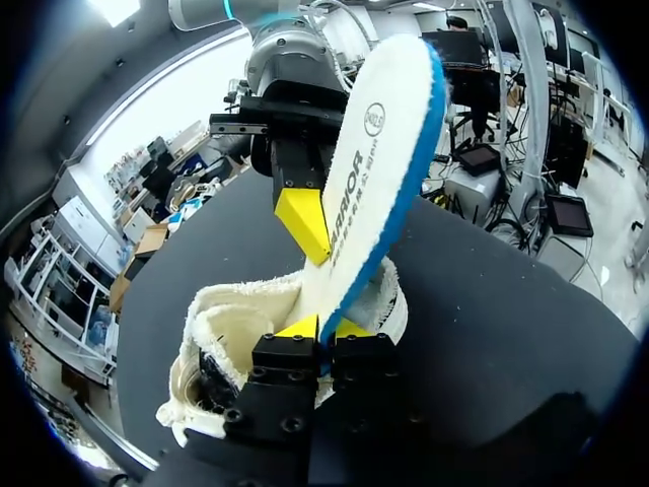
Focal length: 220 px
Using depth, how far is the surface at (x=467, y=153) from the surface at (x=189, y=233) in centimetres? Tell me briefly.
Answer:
Roughly 120.4cm.
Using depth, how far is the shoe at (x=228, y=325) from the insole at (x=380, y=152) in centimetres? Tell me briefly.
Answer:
Roughly 11.9cm.
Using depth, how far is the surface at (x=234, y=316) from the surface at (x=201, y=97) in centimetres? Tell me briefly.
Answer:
Roughly 482.8cm.
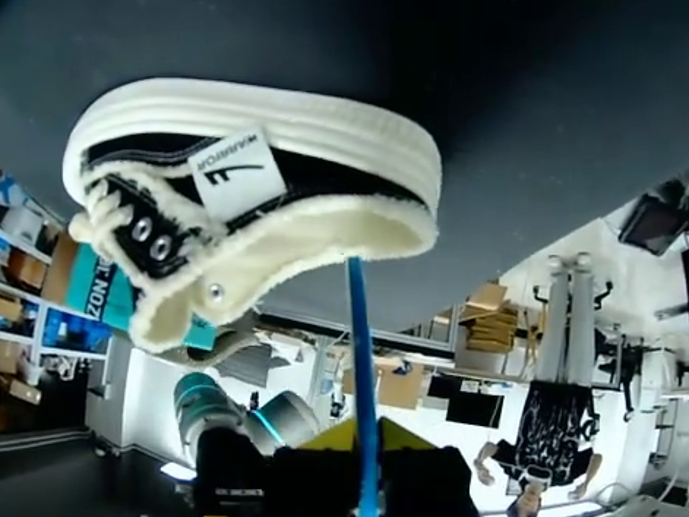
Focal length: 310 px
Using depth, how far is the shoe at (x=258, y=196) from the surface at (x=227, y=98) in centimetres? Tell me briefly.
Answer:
Roughly 5.8cm.
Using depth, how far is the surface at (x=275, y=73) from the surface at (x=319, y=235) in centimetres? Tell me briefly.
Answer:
Roughly 9.8cm.
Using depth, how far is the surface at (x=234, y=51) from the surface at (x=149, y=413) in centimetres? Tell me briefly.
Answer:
Roughly 447.8cm.
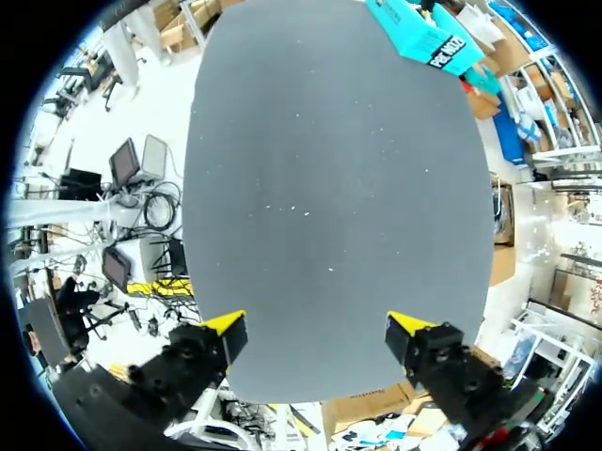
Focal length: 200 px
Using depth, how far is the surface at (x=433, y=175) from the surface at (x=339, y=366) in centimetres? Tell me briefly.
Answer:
Roughly 42.6cm.
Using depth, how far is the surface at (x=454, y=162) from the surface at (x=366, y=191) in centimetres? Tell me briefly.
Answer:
Roughly 24.0cm.
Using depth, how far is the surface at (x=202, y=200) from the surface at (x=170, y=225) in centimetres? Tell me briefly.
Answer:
Roughly 84.5cm.
